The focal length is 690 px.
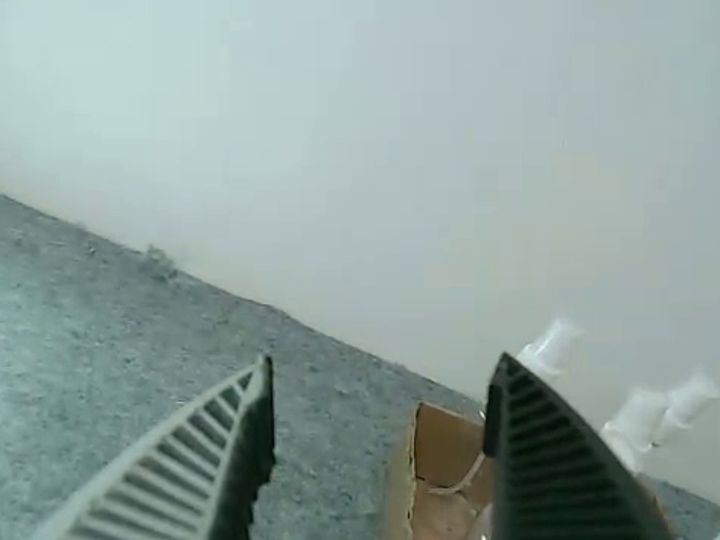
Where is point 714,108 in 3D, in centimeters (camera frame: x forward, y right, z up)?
(47.1, 24.1, 10.9)

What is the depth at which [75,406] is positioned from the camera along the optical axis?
1.431 feet

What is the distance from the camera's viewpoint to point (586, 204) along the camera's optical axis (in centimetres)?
51.4

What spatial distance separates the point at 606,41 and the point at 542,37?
0.04m

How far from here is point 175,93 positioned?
54.8 centimetres

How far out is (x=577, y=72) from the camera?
0.48 m

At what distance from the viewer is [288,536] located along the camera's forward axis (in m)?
0.40

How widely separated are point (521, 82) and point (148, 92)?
0.29 m

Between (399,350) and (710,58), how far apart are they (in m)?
0.33

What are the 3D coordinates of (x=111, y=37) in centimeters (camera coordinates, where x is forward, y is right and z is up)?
(53.8, -19.4, 18.3)

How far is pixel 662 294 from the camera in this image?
532 millimetres

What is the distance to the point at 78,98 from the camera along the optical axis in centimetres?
56.7

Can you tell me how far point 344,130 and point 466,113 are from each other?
0.309ft

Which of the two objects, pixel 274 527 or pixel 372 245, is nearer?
pixel 274 527

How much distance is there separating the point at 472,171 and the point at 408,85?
0.261 ft

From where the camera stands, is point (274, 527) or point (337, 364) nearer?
point (274, 527)

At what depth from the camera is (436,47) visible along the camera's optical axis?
0.49m

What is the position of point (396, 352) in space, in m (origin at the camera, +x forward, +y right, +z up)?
(0.611, 0.032, -0.073)

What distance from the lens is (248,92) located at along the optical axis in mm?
535
